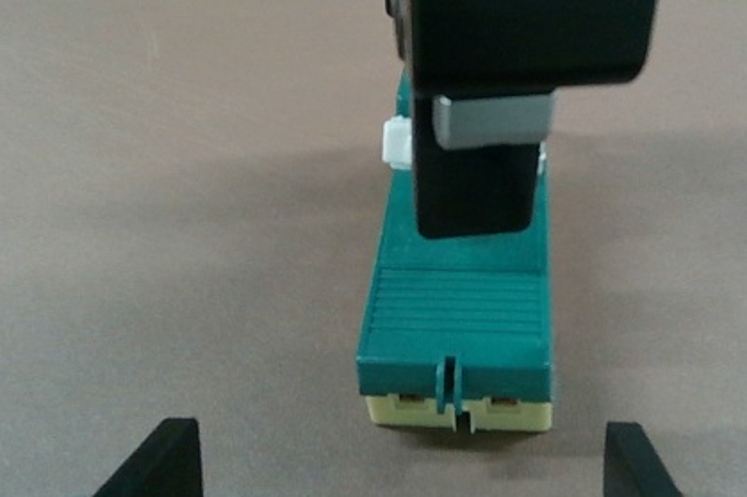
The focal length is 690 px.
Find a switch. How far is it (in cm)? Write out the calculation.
Pixel: (459, 300)
Endpoints: (376, 248), (549, 259)
Span in pixels = √((549 - 376)² + (259 - 248)²) = 173 px
Actual span ≈ 4.2 cm
Depth = focal length · actual span / span in pixels = 690 · 4.2 / 173 = 16.8 cm
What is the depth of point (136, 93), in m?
0.29
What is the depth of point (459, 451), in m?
0.16
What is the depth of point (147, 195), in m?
0.24
